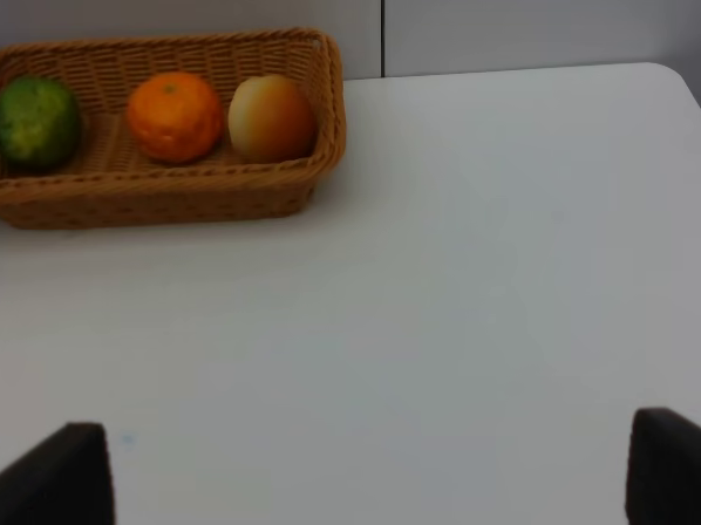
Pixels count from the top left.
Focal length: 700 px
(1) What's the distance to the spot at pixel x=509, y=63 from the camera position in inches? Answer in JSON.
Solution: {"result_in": 26.2}
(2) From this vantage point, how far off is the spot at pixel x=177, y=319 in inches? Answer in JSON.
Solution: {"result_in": 19.2}
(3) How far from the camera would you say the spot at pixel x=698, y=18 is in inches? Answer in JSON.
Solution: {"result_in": 25.1}
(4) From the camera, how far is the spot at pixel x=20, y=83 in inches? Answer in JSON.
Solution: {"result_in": 21.5}
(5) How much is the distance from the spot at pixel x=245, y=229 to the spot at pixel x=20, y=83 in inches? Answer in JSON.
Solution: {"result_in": 8.0}
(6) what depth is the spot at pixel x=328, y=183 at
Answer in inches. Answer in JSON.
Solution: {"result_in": 22.7}
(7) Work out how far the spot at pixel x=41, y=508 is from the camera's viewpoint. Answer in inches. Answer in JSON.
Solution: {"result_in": 3.7}
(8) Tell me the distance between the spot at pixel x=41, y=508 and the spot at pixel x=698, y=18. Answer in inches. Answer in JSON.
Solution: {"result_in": 27.2}
